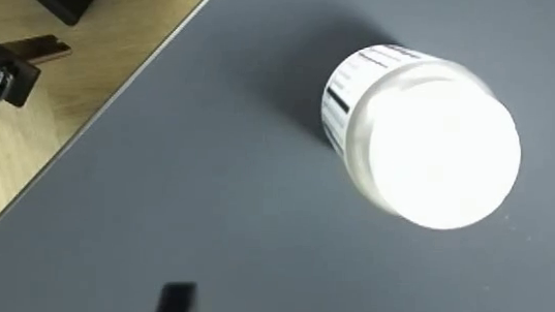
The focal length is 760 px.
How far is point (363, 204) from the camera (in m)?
0.33
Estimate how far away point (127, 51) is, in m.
1.04
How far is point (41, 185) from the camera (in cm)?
32.2
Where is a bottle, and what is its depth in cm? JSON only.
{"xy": [427, 146], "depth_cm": 21.1}
